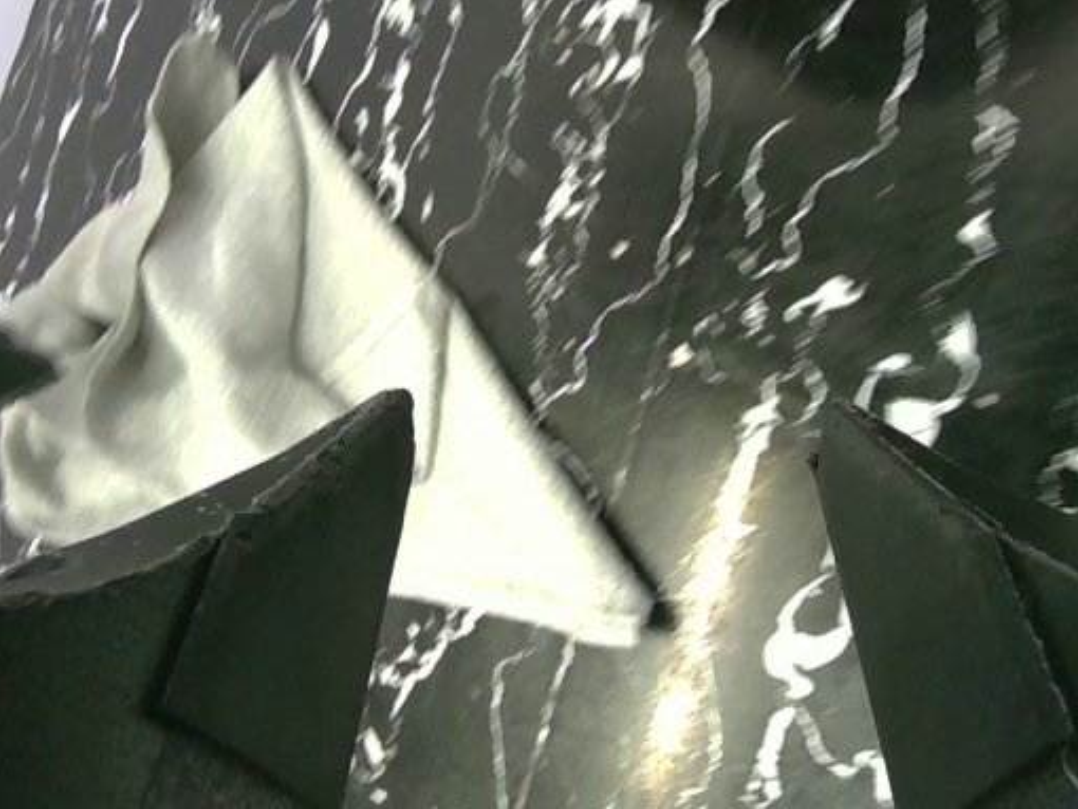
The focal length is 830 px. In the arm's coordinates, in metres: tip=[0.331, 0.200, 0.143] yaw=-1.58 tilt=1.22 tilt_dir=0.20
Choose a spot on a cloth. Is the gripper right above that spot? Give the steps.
Cloth: at (242, 300)
Spot straight below the gripper: (818, 477)
Error right in the image ~ -0.262 m
Error up in the image ~ 0.095 m
Image right, in the arm's axes = (cos(yaw), sin(yaw)) = (cos(-1.58), sin(-1.58)) = (-0.009, -1.000)
Image up, in the arm's axes = (-sin(yaw), cos(yaw)) = (1.000, -0.009)
Move = error right * image right + error up * image up = -0.262 * (-0.009, -1.000) + 0.095 * (1.000, -0.009) = (0.097, 0.261) m
Goal = tip + move = (0.331, 0.200) + (0.097, 0.261) = (0.428, 0.461) m
Distance to move = sqrt(0.097**2 + 0.261**2) = 0.278 m
Lined up (within 0.02 m)? 0.278 >= 0.02, so no
